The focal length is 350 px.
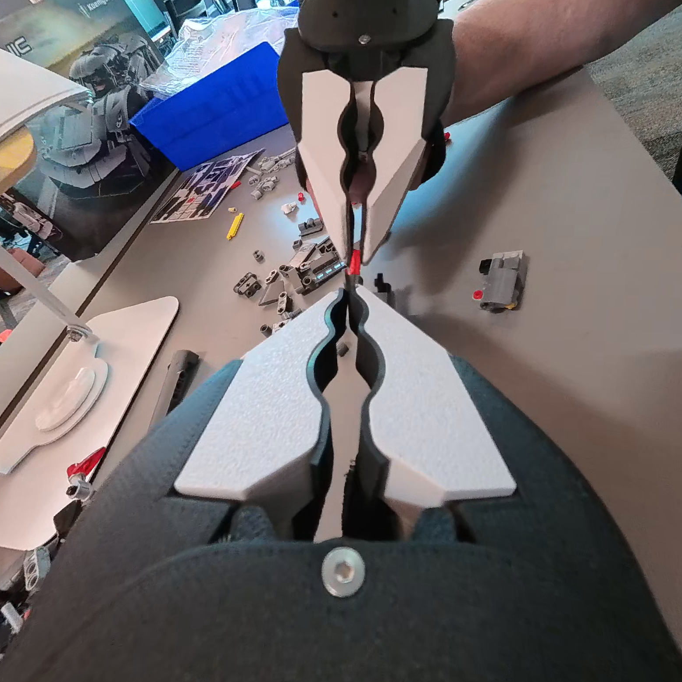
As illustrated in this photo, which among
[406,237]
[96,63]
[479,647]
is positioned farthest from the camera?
[96,63]

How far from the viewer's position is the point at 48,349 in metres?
0.434

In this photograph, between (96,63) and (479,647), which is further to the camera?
(96,63)

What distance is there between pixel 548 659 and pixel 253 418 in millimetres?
60

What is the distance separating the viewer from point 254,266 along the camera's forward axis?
0.337m

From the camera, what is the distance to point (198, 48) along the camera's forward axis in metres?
0.561

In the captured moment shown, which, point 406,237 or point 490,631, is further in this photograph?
point 406,237

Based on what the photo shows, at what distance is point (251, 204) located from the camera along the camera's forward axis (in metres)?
0.422

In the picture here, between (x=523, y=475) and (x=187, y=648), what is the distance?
5.8 cm

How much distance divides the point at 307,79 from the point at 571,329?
0.596ft

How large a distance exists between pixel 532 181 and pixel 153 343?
339 mm

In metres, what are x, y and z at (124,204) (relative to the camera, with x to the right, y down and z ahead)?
(-0.369, -0.237, 0.597)

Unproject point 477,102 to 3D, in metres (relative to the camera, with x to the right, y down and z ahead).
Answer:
(0.111, -0.195, 0.277)

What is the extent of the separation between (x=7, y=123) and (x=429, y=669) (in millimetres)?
413

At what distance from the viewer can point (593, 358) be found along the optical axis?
160 mm

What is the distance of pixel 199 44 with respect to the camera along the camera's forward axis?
0.562m

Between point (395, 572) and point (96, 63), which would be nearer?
point (395, 572)

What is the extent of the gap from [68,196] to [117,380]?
38.9 centimetres

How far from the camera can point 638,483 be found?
0.130m

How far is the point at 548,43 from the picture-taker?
0.261 meters

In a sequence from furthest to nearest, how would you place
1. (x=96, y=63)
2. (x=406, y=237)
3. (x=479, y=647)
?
(x=96, y=63) > (x=406, y=237) > (x=479, y=647)

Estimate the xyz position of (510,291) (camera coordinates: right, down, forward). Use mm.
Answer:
(87, -27, 180)

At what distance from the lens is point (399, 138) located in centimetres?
16.0
